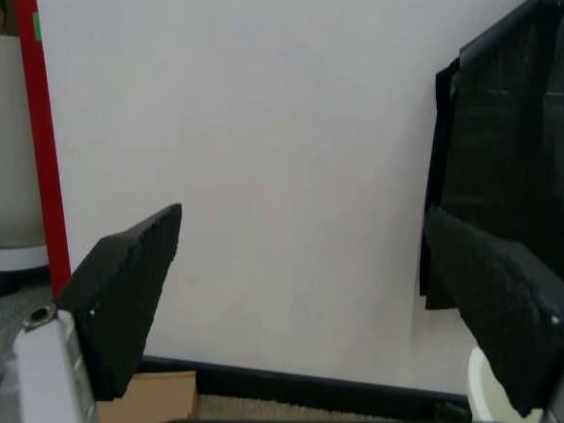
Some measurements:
Is pixel column 418, row 316 less than 1 m from the camera?
=> Yes
Looking at this photo, what's the depth of pixel column 1, row 262? (Unit: m)
=> 0.738
Estimate depth: pixel column 346, row 246. (Unit: m)
=> 0.507
